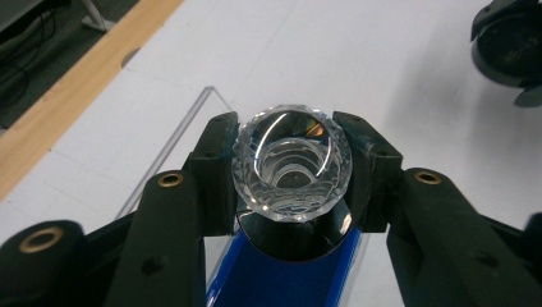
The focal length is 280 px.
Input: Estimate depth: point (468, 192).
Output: Roughly 21.4 centimeters.
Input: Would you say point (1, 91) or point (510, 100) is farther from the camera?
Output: Point (1, 91).
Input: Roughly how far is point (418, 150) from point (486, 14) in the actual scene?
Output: Roughly 10.5 centimeters.
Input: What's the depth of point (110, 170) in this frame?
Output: Roughly 26.1 centimeters.
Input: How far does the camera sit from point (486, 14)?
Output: Roughly 17.8 centimeters.
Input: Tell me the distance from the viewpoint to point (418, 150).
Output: Roughly 23.5 centimeters.
